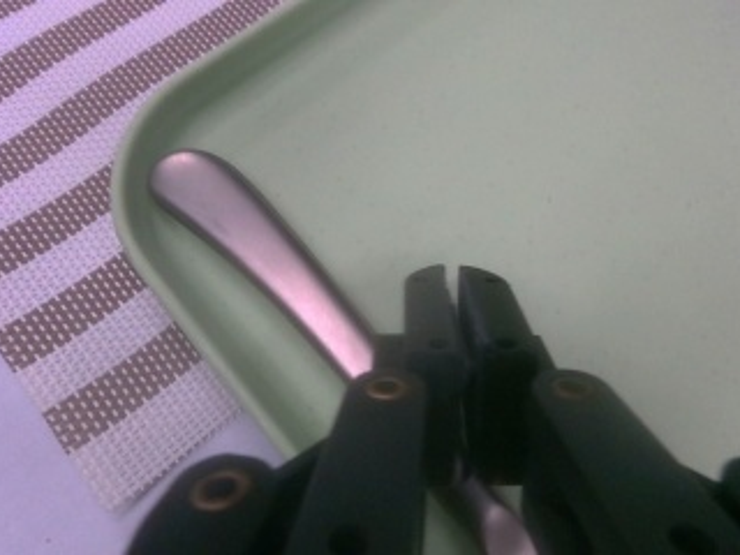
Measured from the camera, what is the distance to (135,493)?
111 mm

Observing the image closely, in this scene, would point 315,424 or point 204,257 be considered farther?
point 204,257

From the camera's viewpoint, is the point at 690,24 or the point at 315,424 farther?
the point at 690,24

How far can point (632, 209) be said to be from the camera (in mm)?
123

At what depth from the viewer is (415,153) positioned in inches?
5.06

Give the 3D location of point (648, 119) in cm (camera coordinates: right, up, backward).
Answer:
(7.5, 4.3, -12.9)

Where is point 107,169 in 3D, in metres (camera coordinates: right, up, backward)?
(-0.067, 0.028, -0.134)

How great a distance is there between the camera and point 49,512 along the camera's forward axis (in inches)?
4.37

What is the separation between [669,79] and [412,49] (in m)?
0.071

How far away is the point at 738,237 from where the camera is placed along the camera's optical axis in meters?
0.121

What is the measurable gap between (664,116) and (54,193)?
16.1 centimetres

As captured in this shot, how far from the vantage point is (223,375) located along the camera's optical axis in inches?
3.71

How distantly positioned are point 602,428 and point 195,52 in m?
0.139

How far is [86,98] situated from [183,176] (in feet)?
0.141

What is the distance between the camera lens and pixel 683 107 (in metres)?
0.130

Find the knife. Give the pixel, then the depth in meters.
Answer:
[260,253], 0.118 meters

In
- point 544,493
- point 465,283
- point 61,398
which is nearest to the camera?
point 544,493

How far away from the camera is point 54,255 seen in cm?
12.7
